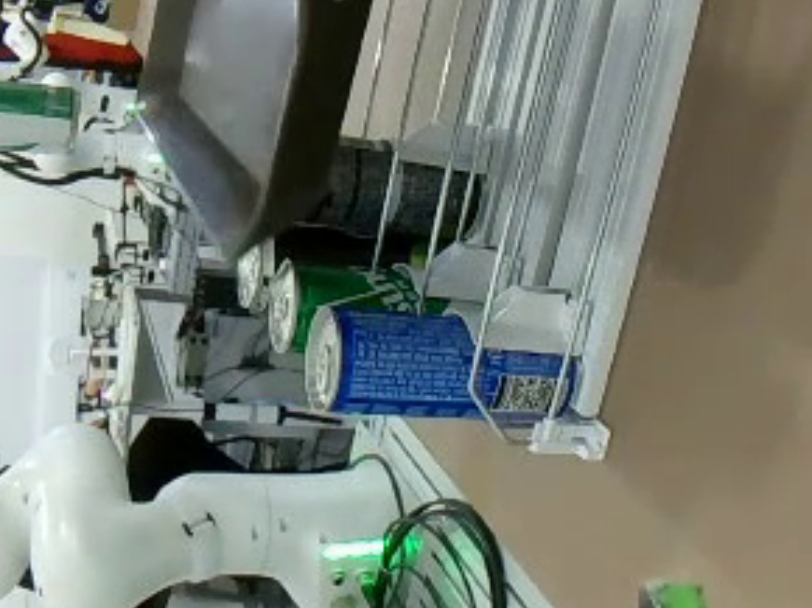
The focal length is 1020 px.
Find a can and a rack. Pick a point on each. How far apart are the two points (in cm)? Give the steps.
Can: at (301, 289), depth ≈ 54.3 cm
Rack: at (555, 1), depth ≈ 57.5 cm
Difference in the image plane ≈ 22.5 cm
Depth difference = 57.5 - 54.3 = 3.2 cm
Straight-line distance = √(difference in the image plane² + depth difference²) = √(22.5² + 3.2²) = 22.7 cm
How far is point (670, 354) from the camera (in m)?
0.471
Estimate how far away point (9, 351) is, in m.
2.623
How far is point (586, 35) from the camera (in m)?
0.545
